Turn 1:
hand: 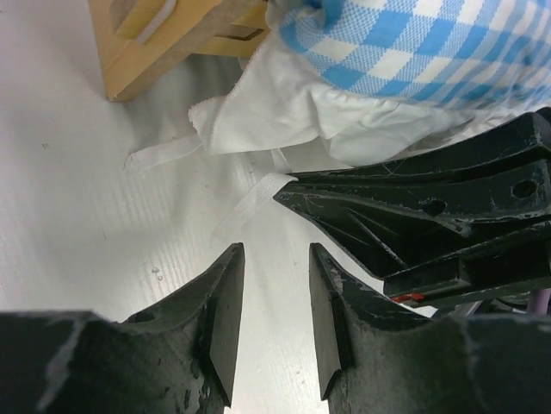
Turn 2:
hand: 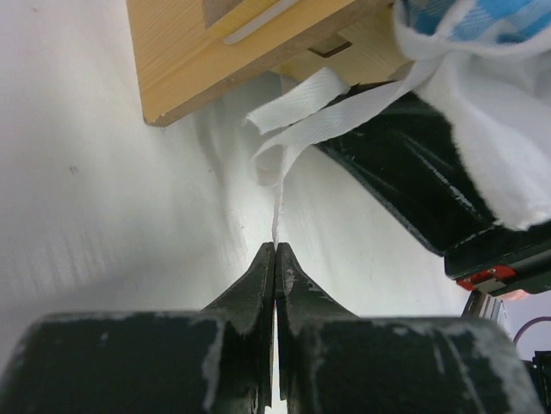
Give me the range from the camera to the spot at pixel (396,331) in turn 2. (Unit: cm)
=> approx. 3.2cm
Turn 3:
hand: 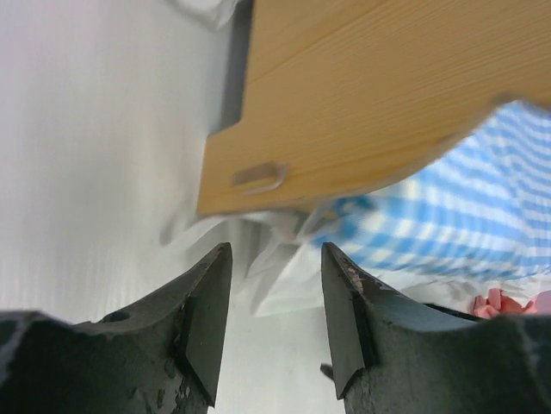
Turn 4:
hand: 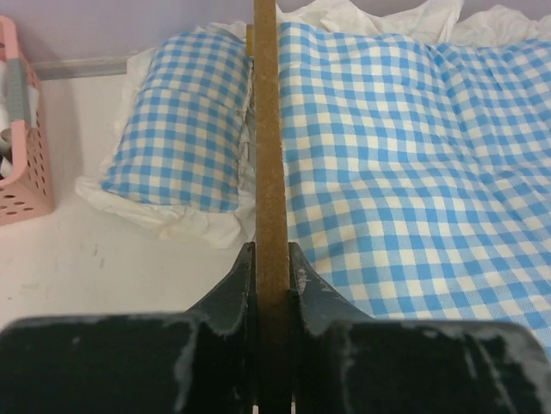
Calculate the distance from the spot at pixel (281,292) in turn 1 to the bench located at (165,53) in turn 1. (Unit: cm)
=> approx. 18.4cm
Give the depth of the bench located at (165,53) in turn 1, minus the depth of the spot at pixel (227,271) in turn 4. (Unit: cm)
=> -23.1cm
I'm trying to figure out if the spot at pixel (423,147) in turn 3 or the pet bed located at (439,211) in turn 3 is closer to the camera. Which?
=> the spot at pixel (423,147) in turn 3
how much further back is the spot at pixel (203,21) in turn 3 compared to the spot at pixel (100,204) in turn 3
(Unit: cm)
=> approx. 6.3cm
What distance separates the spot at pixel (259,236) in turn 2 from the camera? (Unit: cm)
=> approx. 18.8cm
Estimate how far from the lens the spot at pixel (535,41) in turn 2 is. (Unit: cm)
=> approx. 8.8cm
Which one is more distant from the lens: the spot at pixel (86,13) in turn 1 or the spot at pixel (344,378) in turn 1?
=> the spot at pixel (86,13) in turn 1
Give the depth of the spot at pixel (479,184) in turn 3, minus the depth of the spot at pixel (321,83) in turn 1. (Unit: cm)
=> 12.7cm
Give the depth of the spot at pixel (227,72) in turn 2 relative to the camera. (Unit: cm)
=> approx. 11.1cm
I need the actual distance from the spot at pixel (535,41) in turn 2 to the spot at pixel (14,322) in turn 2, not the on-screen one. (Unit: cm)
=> approx. 16.9cm
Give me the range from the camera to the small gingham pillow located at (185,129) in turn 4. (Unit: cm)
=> approx. 34.7cm
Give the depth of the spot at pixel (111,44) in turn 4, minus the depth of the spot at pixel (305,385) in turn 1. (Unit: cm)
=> 15.6cm
